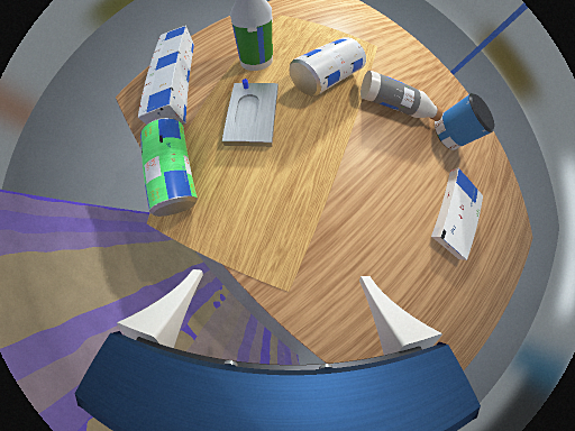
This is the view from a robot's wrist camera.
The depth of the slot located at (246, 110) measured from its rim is 0.5cm.
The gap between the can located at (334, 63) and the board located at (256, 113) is 2.3cm.
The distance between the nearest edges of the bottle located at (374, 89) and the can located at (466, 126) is 0.8cm.
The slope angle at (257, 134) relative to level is 0°.
